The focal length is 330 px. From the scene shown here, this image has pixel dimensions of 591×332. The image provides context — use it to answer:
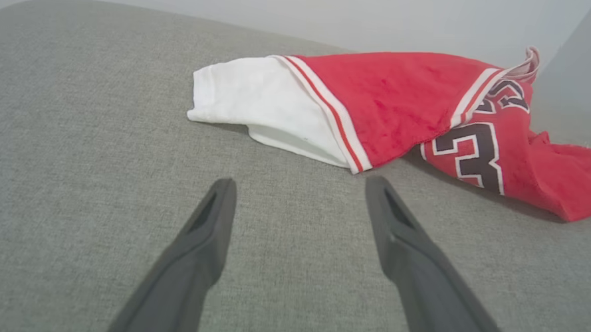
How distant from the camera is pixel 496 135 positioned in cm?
22.5

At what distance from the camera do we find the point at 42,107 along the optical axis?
0.239 metres

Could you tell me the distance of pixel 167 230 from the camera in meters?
0.195

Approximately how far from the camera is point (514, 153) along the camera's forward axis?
0.729 ft

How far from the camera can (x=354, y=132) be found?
0.784 ft

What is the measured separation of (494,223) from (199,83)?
25.6 centimetres

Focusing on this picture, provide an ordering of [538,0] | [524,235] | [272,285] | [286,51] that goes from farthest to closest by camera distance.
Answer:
[538,0] → [286,51] → [524,235] → [272,285]

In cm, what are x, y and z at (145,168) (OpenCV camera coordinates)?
(-9.9, 0.1, 21.9)

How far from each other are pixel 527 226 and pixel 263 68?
0.239 meters

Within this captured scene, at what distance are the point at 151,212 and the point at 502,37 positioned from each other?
2.265ft

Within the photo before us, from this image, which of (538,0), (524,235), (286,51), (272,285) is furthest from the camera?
(538,0)

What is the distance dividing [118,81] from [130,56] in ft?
0.144

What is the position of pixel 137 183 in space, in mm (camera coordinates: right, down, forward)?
(-100, 11, 211)

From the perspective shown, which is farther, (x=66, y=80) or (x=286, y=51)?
(x=286, y=51)

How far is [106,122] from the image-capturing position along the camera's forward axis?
0.785ft

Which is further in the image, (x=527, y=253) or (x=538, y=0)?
(x=538, y=0)

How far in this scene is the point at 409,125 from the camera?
9.45 inches

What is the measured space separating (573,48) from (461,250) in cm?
67.5

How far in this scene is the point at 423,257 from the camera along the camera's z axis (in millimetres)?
73

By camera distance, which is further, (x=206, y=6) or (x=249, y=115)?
(x=206, y=6)

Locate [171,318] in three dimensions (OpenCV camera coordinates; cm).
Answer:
(-2.4, 2.9, 6.5)

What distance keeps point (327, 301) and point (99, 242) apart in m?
0.129

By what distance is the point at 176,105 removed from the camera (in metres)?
0.264
